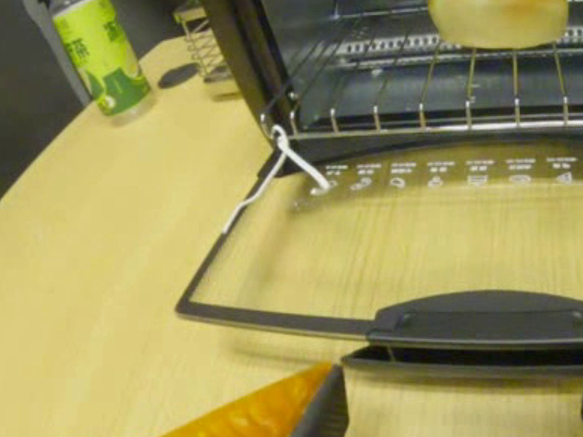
The camera's distance to the green-labelled bottle at (100,38) comes out to 40.9 cm.
From the lens, the round golden bread roll at (497,0) is about 18.2 cm away.
Measured from the camera, point (484,323) is 14.2 cm away.
Looking at point (232,317) and point (119,201), what sits nearer the lens is point (232,317).
Weighing point (299,284) against point (113,201) for camera distance, the nearer is point (299,284).
The round golden bread roll at (497,0) and the green-labelled bottle at (100,38) are 36.4 cm apart.
Point (574,205) has a depth from the camera of 21.7 cm.
